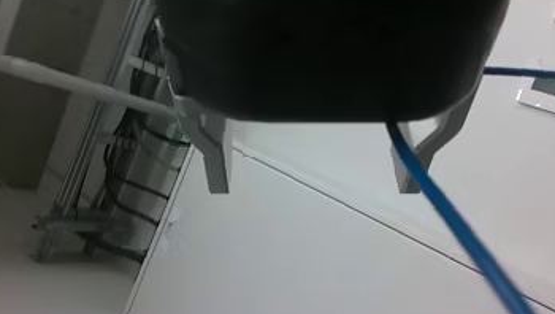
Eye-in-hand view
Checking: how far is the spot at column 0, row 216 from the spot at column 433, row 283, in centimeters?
170.6 cm

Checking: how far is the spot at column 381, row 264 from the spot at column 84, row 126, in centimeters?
116.4 cm

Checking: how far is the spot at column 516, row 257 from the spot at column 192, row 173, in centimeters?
94.8 cm

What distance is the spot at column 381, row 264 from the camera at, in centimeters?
113.6 cm

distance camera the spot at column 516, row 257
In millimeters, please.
1211 mm

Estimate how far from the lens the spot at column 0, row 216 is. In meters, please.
1.949 m

